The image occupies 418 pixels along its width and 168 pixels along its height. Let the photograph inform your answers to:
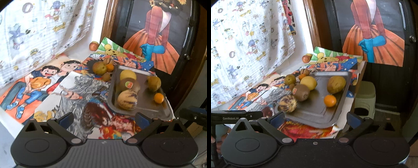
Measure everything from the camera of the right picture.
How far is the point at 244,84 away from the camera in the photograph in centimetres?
40.2

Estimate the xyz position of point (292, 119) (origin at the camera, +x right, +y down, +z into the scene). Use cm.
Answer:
(-6.0, 7.8, 23.9)

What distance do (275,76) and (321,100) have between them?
400 millimetres

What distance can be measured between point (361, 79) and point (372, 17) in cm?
61.7

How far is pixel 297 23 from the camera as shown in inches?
25.41

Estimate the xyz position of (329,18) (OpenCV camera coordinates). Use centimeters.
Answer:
(13.5, -66.3, 72.3)

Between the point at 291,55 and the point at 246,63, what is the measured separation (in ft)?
1.183

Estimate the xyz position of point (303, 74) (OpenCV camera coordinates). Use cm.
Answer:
(-5.7, -6.8, 44.9)

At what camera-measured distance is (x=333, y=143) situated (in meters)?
0.053

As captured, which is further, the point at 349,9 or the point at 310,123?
the point at 349,9

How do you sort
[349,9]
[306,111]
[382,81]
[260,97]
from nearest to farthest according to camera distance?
[306,111] → [260,97] → [349,9] → [382,81]

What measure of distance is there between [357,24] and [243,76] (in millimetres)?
902

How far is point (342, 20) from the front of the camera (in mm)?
674

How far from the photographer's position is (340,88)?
296mm

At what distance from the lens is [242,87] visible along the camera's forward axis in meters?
0.393

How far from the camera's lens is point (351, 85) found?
13.37 inches

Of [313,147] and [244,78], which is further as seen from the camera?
[244,78]

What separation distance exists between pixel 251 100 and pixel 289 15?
648mm

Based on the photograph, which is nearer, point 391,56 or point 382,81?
point 391,56

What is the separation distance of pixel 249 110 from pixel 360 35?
0.920 m

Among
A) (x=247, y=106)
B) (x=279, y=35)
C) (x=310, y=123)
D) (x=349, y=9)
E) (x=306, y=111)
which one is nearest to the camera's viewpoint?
(x=310, y=123)

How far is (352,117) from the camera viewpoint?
0.102 metres

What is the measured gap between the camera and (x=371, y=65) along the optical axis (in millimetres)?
765
